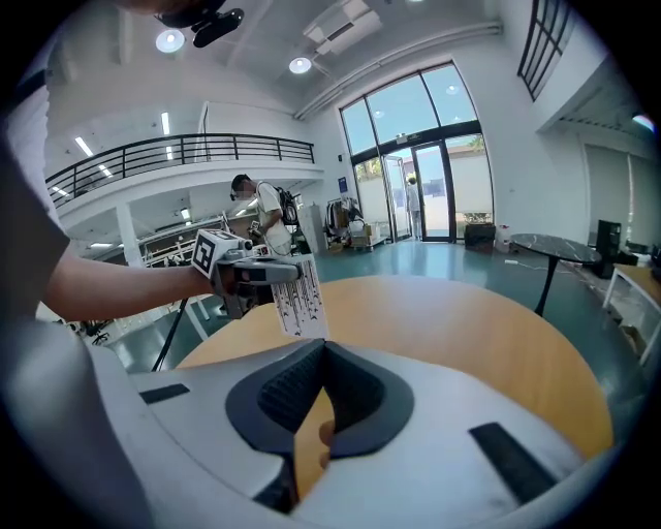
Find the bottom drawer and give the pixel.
This photo doesn't show any bottom drawer.
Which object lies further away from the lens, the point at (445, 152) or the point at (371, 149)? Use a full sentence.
Of the point at (445, 152) and the point at (371, 149), the one with the larger depth is the point at (371, 149).
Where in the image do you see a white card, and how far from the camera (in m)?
(300, 298), 0.23 metres
